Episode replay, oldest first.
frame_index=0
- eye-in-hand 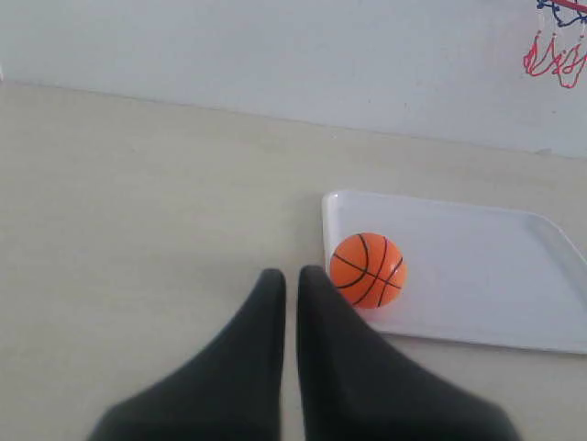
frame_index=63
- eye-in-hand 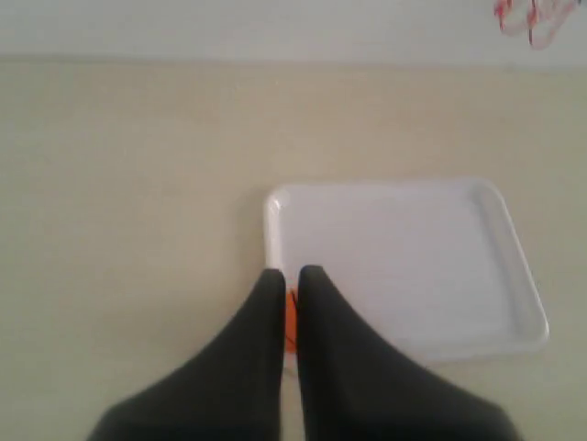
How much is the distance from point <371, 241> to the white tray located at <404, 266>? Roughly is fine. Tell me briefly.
Approximately 0.04 m.
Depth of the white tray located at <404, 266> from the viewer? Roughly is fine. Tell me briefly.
It's 0.47 m away.
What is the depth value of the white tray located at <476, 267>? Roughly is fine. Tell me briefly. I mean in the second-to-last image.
0.44 m.
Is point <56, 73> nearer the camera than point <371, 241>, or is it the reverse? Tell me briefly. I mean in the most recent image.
It's point <371, 241>.
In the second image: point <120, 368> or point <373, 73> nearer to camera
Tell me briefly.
Closer: point <120, 368>
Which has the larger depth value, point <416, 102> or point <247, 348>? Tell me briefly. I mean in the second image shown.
Point <416, 102> is the farther one.
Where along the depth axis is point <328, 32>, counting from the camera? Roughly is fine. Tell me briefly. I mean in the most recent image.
0.56 m from the camera.
